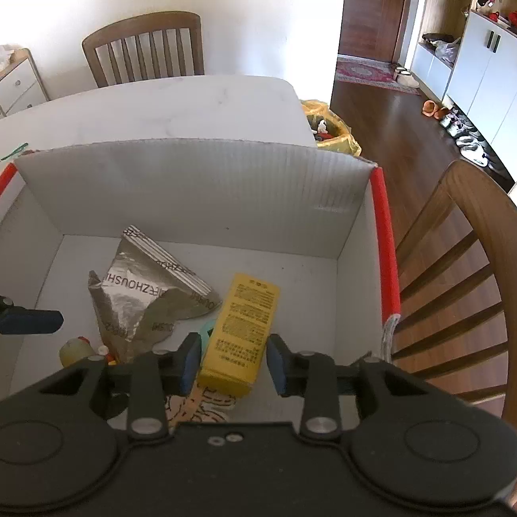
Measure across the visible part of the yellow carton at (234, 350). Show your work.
Physical size ≈ 6.2 cm
Edges: (221, 393), (258, 279)
Size in pixels = √((258 - 221)² + (393 - 279)²) = 120 px
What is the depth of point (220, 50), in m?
0.92
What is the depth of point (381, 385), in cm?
7.0
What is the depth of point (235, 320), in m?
0.14
